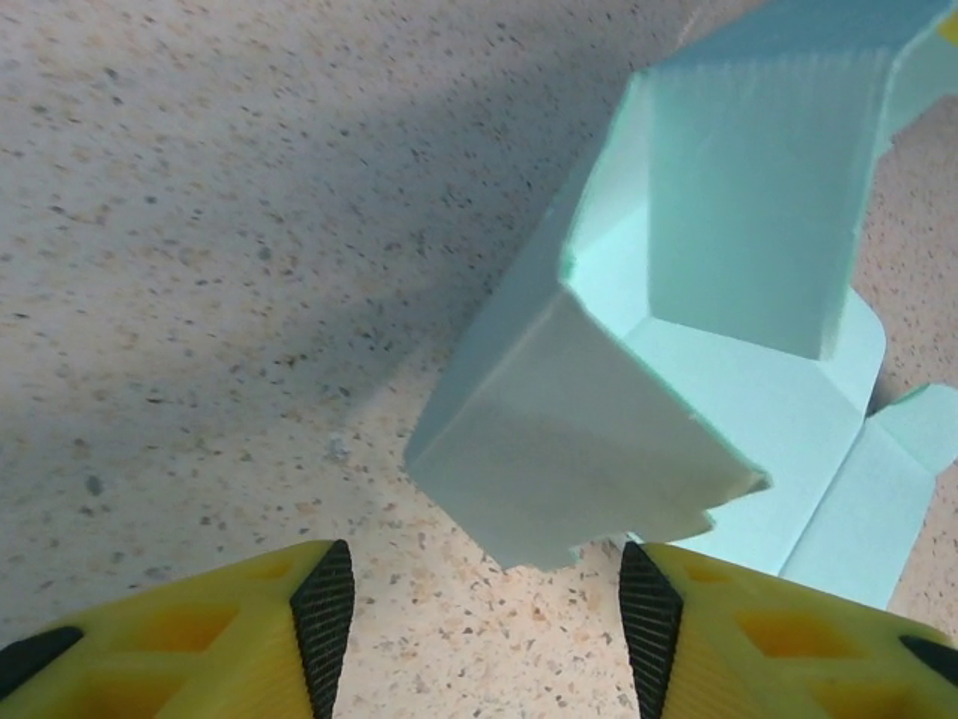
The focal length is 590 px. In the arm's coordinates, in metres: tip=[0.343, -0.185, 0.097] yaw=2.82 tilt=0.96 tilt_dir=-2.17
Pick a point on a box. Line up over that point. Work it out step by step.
Box: pixel (599, 405)
Where the gripper would land: (381, 598)
Error right in the image ≈ 0.009 m
Error up in the image ≈ 0.022 m
Image right, in the arm's axes = (cos(yaw), sin(yaw)) = (cos(2.82), sin(2.82)) = (-0.949, 0.316)
Image up, in the arm's axes = (-sin(yaw), cos(yaw)) = (-0.316, -0.949)
Move = error right × image right + error up × image up = 0.009 × (-0.949, 0.316) + 0.022 × (-0.316, -0.949) = (-0.015, -0.018) m
Goal = tip + move = (0.343, -0.185) + (-0.015, -0.018) = (0.328, -0.203) m
Length of the move = √((-0.015)² + (-0.018)²) = 0.023 m
Already lined up (within 0.02 m)? 0.023 ≥ 0.02, so no
